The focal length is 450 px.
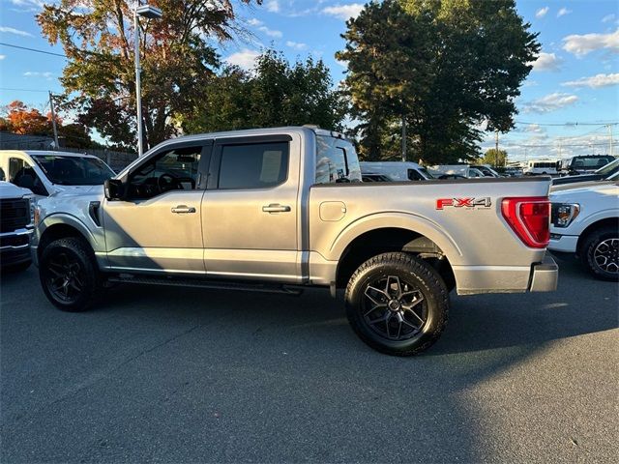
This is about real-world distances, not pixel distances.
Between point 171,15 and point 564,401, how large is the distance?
88.7 ft

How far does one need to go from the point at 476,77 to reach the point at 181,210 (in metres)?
34.6

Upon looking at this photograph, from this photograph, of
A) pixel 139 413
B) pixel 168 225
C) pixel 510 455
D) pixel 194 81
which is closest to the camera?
pixel 510 455

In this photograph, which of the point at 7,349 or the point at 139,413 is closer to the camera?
the point at 139,413

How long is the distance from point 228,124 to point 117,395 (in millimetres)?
12417

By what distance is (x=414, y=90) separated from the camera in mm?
29641

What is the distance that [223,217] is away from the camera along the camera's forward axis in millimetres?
4355

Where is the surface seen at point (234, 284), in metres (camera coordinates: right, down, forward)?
(-0.75, 0.53, 4.48)

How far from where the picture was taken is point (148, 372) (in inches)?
142

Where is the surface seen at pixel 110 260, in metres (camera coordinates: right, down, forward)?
(-2.21, 0.32, 4.99)

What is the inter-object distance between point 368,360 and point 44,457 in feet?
7.86

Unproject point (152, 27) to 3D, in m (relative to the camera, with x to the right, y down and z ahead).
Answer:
(-8.90, -11.58, 25.39)

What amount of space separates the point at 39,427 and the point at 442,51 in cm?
3724

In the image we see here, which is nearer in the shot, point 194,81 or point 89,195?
point 89,195

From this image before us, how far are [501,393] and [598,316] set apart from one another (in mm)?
2463

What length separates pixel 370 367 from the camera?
3.69m

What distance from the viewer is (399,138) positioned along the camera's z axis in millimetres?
39031

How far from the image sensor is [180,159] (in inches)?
188

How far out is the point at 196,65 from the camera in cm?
2477

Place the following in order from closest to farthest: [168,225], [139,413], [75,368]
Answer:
1. [139,413]
2. [75,368]
3. [168,225]

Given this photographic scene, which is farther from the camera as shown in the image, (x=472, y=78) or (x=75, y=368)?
(x=472, y=78)

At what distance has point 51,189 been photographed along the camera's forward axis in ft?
28.2

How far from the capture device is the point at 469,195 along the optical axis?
3598 mm
